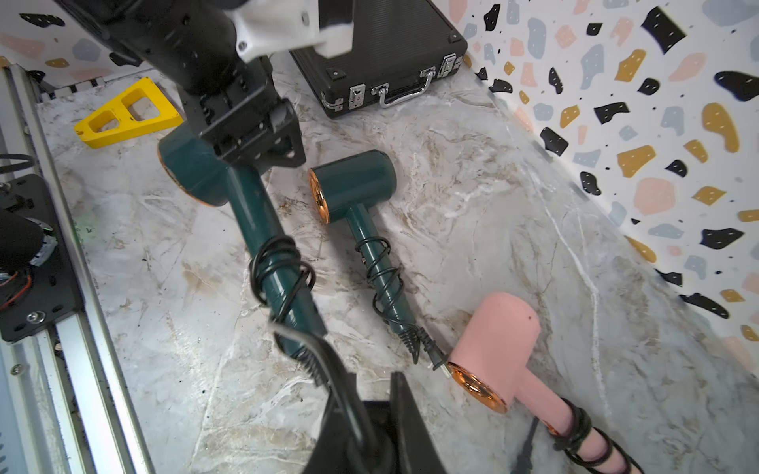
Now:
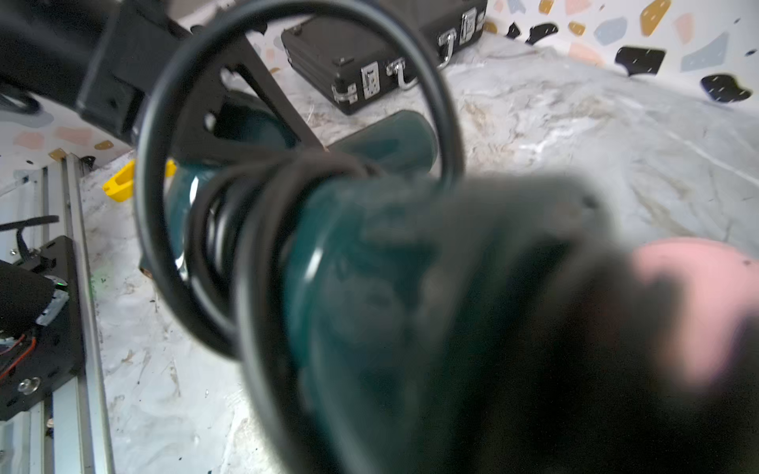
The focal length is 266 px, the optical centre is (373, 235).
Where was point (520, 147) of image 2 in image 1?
[455, 192]
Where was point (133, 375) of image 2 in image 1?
[133, 319]
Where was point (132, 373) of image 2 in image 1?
[131, 317]
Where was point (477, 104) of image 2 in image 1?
[436, 143]
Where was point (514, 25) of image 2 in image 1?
[484, 69]
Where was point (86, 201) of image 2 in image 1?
[51, 136]
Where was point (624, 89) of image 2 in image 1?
[535, 163]
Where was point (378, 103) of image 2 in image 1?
[359, 114]
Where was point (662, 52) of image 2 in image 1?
[566, 143]
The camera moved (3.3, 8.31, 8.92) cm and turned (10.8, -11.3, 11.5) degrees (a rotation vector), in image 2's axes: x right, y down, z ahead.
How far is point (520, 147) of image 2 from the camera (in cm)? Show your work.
In image 1: (455, 192)
Lens distortion: small
Without the rotation = (455, 192) rotated by (-10.8, 11.3, -11.5) degrees = (508, 219)
Parallax in y = 219 - 147 = 72 px
Pixels from centre = 219 - 235 = -16 px
Depth = (focal length × move down - pixels from centre × move ahead) / parallax = (266 × 8.31 - (-16) × 8.92) / 72 = (2210.46 - (-142.72)) / 72 = 2353.18 / 72 = 32.7 cm
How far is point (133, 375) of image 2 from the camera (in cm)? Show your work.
In image 1: (133, 319)
Lens distortion: small, but non-square pixels can throw off triangulation
Estimated depth ≈ 25.0 cm
